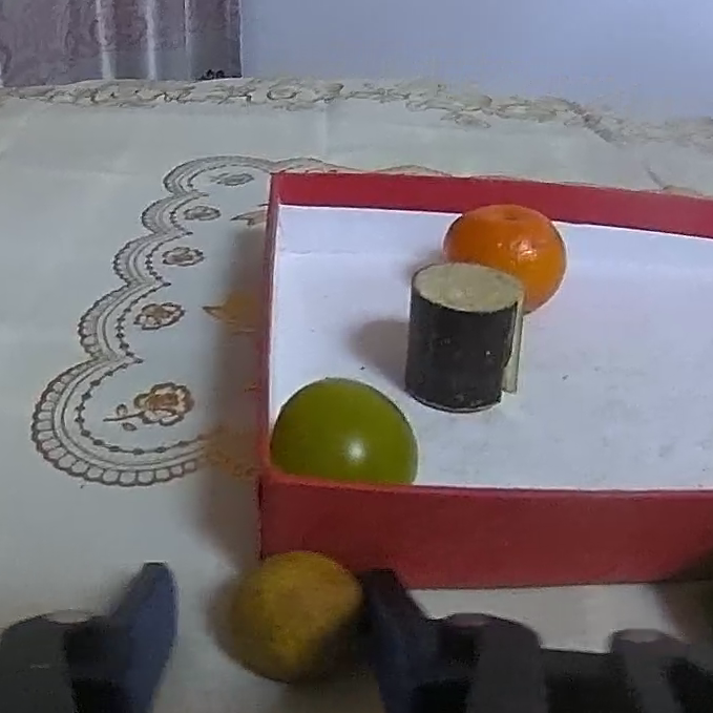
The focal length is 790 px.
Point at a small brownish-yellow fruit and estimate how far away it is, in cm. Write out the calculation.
Position in the image: (297, 608)
Endpoints: (280, 680), (309, 552)
Size in pixels = √((309 - 280)² + (680 - 552)²) = 131 px
True size ≈ 2.7 cm
Distance from the camera = focal length × true size / size in pixels = 790 × 2.7 / 131 = 16.3 cm
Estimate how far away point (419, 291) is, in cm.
22.3
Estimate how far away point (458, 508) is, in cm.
15.7
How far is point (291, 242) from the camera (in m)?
0.318
